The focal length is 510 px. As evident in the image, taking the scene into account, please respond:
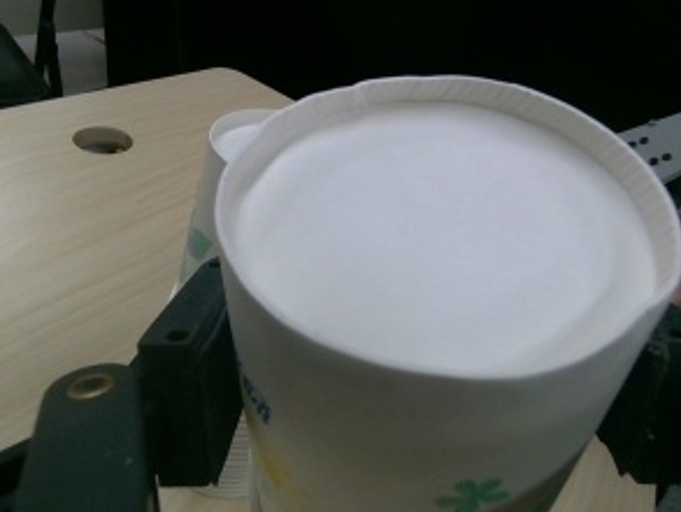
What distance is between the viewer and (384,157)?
76mm

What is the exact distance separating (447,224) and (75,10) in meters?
1.891

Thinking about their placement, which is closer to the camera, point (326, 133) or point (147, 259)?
point (326, 133)

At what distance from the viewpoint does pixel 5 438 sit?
250 mm

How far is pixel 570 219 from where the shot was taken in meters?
0.067

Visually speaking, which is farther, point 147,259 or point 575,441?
point 147,259

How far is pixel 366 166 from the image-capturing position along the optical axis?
2.94 inches

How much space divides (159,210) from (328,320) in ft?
1.248

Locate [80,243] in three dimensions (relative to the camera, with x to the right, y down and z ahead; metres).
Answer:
(-0.182, -0.009, 0.358)

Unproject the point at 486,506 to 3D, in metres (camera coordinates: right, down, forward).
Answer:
(0.019, 0.032, 0.064)

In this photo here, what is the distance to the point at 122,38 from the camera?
1.396m

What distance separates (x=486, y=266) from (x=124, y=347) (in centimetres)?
28.8

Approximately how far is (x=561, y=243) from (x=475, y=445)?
2.8 centimetres

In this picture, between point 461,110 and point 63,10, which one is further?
point 63,10

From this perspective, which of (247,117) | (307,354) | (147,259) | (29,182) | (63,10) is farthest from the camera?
(63,10)

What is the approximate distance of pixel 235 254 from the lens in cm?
6.3

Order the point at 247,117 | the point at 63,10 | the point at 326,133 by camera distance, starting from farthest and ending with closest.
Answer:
the point at 63,10 > the point at 247,117 > the point at 326,133

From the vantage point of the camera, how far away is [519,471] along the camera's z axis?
0.061m

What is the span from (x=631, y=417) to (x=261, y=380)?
5.6cm

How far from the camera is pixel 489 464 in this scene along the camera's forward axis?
0.058 m

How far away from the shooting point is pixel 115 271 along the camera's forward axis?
1.143 feet

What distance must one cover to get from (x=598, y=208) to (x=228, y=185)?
0.051 metres

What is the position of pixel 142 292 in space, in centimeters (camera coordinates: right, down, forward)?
(-13.2, 2.4, 34.0)
